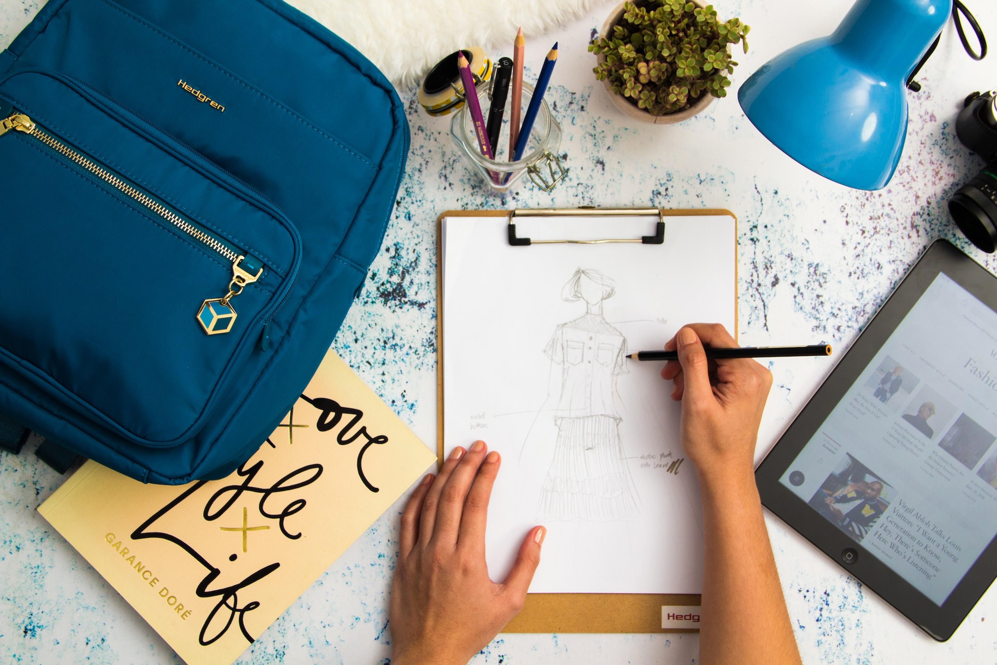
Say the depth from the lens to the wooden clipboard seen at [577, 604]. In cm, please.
~53 cm
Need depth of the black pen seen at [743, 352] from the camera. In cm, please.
~47 cm
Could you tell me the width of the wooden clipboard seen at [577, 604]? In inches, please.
~10 in
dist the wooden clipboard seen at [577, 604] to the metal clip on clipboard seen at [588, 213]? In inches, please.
~12 in
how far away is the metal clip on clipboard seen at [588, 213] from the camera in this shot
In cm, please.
~53 cm
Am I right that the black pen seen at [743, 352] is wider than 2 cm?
No
